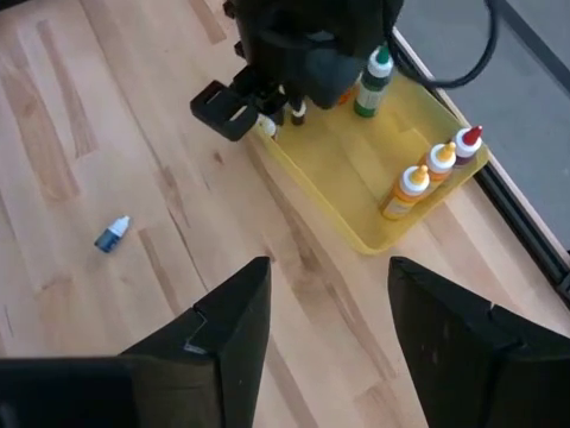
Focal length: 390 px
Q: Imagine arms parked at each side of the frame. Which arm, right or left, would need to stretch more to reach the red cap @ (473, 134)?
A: left
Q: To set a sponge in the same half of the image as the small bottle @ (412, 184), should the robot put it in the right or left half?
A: right
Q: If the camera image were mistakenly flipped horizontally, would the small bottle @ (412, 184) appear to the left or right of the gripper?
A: left
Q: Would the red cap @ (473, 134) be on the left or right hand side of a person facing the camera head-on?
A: left
